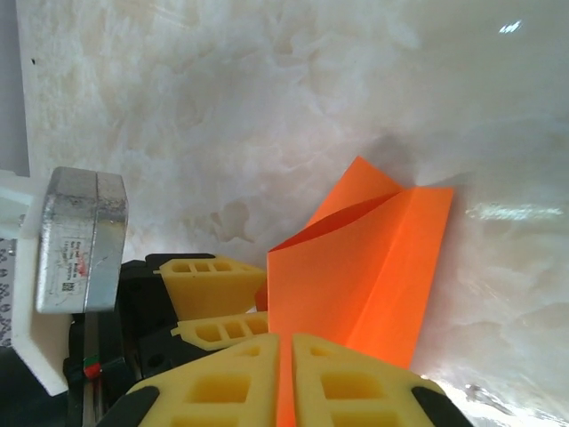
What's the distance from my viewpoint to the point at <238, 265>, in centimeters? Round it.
19 centimeters
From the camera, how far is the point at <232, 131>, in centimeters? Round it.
22 centimeters
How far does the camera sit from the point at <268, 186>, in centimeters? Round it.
21 centimeters
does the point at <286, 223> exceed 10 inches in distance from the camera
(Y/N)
N
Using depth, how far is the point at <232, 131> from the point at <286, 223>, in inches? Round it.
3 inches
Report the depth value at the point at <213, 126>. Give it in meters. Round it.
0.24 meters
